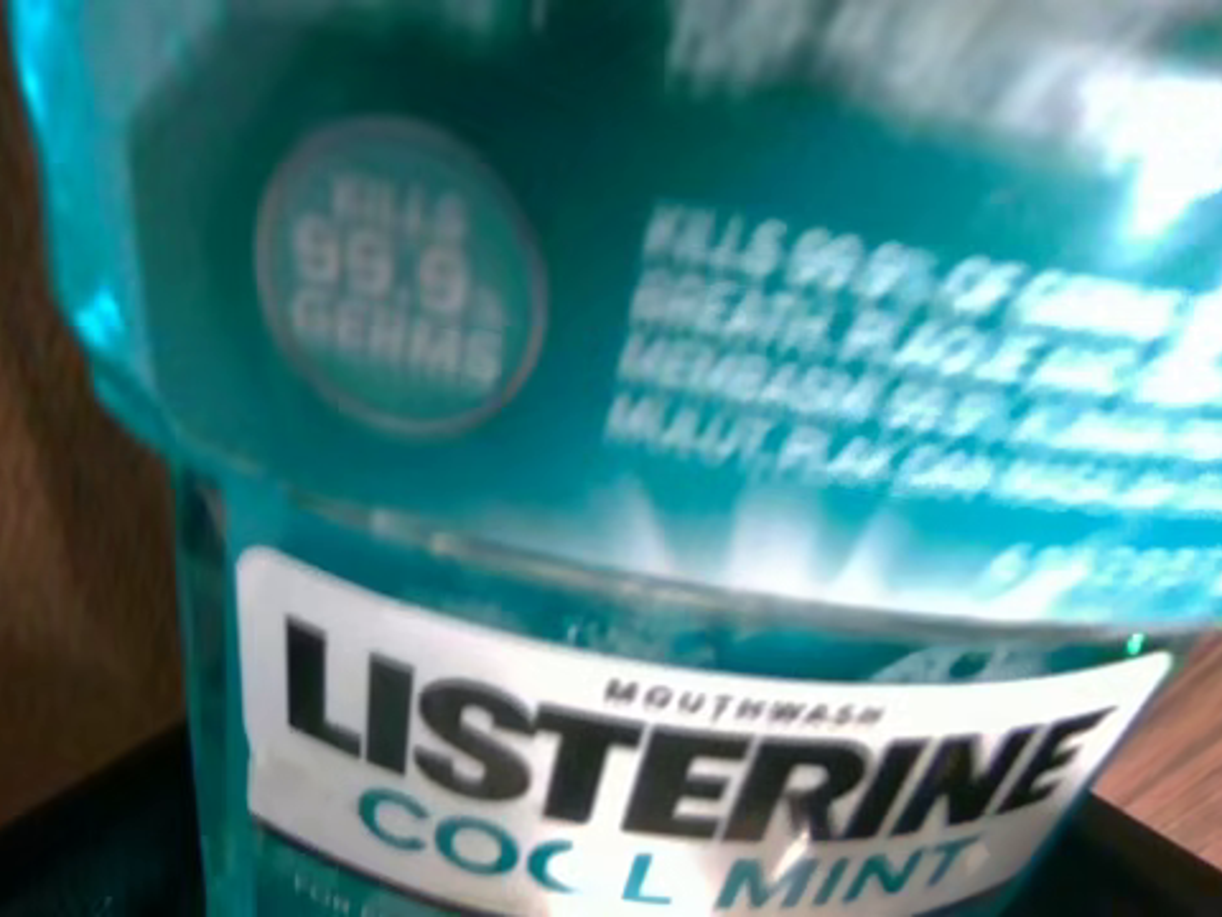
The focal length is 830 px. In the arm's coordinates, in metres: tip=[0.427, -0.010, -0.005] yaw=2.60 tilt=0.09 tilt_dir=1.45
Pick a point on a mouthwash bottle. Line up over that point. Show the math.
Mouthwash bottle: at (602, 612)
Spot straight below the gripper: (572, 728)
Gap right in the picture ≈ 0.001 m
Gap up in the picture ≈ 0.045 m
Picture right, in the arm's axes = (cos(yaw), sin(yaw)) = (cos(2.60), sin(2.60)) = (-0.857, 0.516)
Picture up, in the arm's axes = (-sin(yaw), cos(yaw)) = (-0.516, -0.857)
Move = gap right * picture right + gap up * picture up = 0.001 * (-0.857, 0.516) + 0.045 * (-0.516, -0.857) = (-0.024, -0.038) m
Goal = tip + move = (0.427, -0.010) + (-0.024, -0.038) = (0.403, -0.048) m
Length of the move = sqrt((-0.024)^2 + (-0.038)^2) = 0.045 m
Lined up before the move (within 0.02 m)? 0.045 >= 0.02, so no
